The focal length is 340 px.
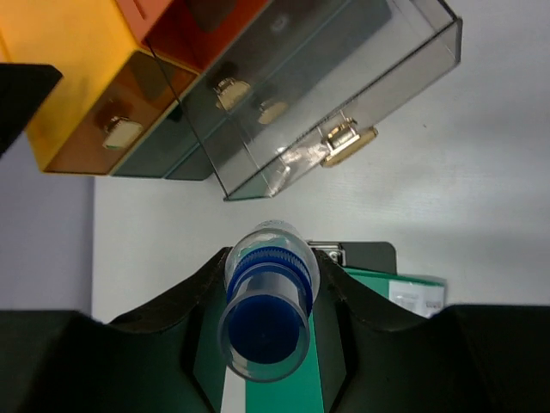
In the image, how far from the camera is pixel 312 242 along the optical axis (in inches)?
16.74

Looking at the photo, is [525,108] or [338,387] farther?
[525,108]

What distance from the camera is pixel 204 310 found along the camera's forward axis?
8.2 centimetres

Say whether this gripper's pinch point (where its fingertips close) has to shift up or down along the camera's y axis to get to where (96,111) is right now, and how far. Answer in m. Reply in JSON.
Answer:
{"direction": "up", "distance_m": 0.099}

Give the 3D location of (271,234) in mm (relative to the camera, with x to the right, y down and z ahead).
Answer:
(0, 10, 120)

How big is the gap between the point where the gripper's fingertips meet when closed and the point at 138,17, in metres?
0.205

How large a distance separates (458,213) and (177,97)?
303 mm

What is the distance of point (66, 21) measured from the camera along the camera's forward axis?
0.288m

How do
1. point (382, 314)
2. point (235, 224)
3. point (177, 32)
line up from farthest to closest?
point (235, 224) > point (177, 32) > point (382, 314)

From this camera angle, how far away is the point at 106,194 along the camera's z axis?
636 mm

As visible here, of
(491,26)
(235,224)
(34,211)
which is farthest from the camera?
(34,211)

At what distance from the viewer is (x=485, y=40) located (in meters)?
0.334

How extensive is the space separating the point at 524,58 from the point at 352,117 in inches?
9.16

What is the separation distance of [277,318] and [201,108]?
31.0 centimetres

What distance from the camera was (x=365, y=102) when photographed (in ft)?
0.682

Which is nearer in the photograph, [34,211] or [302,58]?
[302,58]

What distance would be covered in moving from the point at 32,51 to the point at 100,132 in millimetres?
107

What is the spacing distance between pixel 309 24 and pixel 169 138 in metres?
0.189

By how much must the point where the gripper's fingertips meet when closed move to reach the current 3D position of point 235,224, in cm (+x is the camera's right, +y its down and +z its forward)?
(-5.1, 0.6, 33.7)

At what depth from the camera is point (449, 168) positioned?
13.80 inches

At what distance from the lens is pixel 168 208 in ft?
1.816

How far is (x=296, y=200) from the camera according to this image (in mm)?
438

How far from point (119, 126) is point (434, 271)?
13.50 inches

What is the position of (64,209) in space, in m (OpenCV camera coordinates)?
(-0.397, 0.008, 0.643)

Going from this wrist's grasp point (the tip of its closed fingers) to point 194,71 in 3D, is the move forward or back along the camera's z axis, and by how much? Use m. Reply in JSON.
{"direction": "forward", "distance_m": 0.149}

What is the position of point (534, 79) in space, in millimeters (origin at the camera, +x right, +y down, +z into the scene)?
(247, -118, 314)
